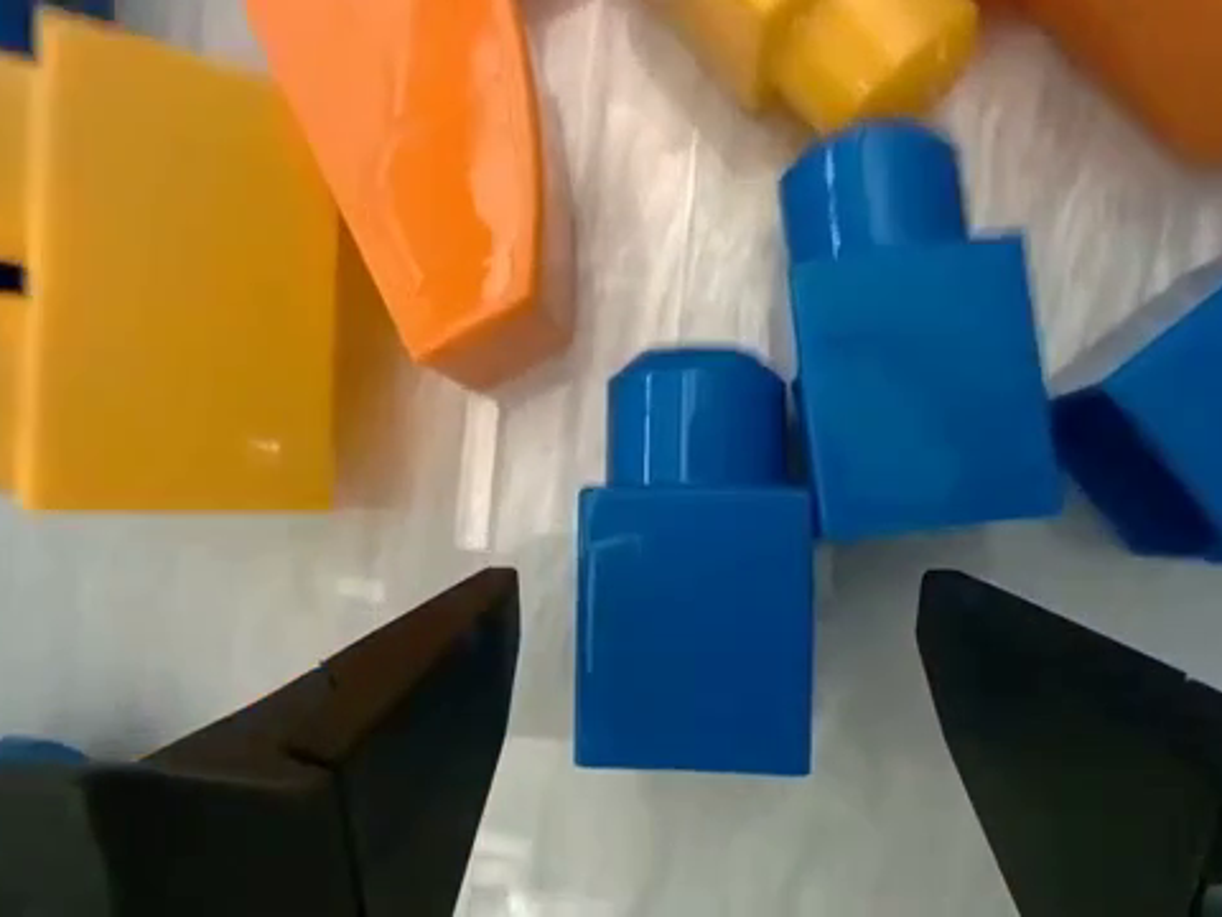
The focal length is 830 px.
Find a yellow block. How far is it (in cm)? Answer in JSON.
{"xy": [141, 396], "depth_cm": 10.4}
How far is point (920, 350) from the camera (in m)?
0.110
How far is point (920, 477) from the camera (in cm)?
10.9
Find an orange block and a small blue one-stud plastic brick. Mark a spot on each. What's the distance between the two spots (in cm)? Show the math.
Orange block: at (400, 75), depth ≈ 11.3 cm
Small blue one-stud plastic brick: at (696, 523), depth ≈ 11.1 cm
Offset in the image plane ≈ 7.4 cm
Depth offset = 11.3 - 11.1 = 0.2 cm
Straight-line distance = √(offset in the image plane² + depth offset²) = √(7.4² + 0.2²) = 7.4 cm
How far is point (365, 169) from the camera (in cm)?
11.3
